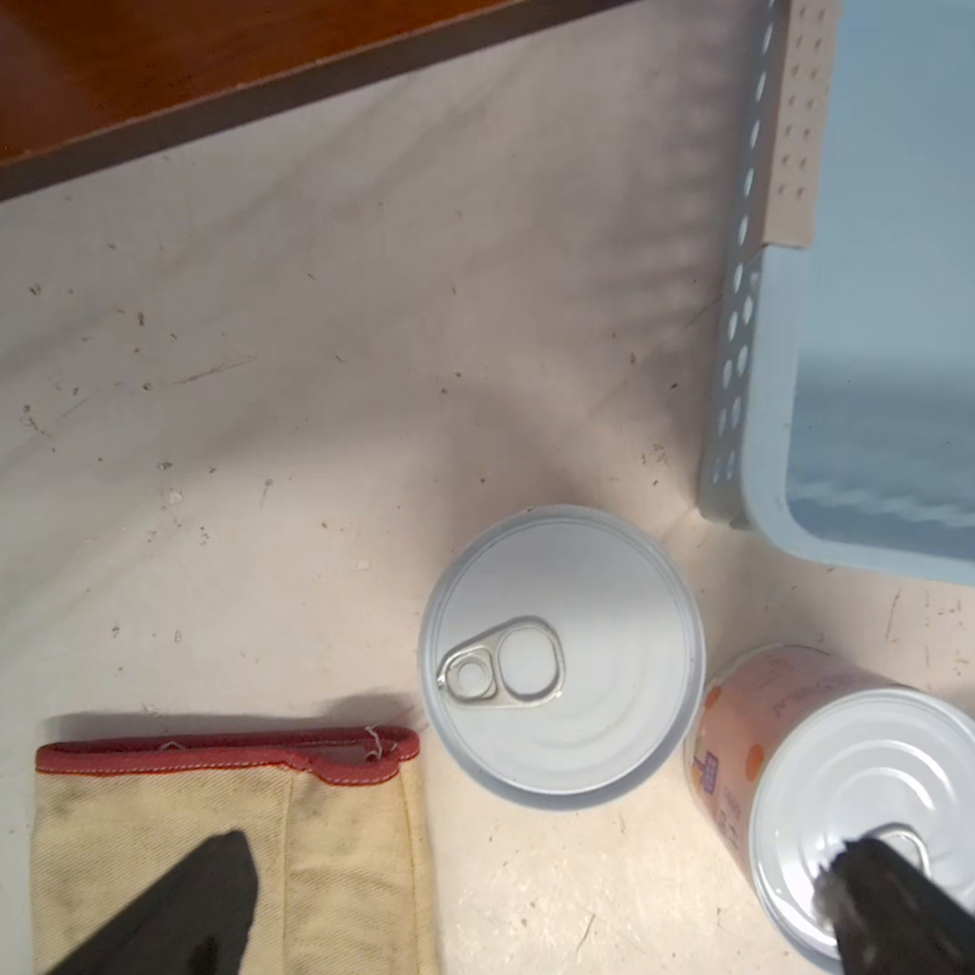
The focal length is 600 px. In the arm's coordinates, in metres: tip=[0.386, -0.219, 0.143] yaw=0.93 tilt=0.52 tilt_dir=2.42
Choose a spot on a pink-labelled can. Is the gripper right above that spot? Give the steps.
Pink-labelled can: at (830, 755)
Spot straight below the gripper: (538, 746)
Error right in the picture ≈ 0.079 m
Error up in the picture ≈ -0.004 m
Picture right, in the arm's axes = (cos(yaw), sin(yaw)) = (cos(0.93), sin(0.93)) = (0.598, 0.802)
Picture up, in the arm's axes = (-sin(yaw), cos(yaw)) = (-0.802, 0.598)
Move = error right × picture right + error up × picture up = 0.079 × (0.598, 0.802) + (-0.004) × (-0.802, 0.598) = (0.050, 0.061) m
Target = tip + move = (0.386, -0.219) + (0.050, 0.061) = (0.436, -0.158) m
Distance to move = √(0.050² + 0.061²) = 0.079 m
Lined up (within 0.02 m)? 0.079 ≥ 0.02, so no
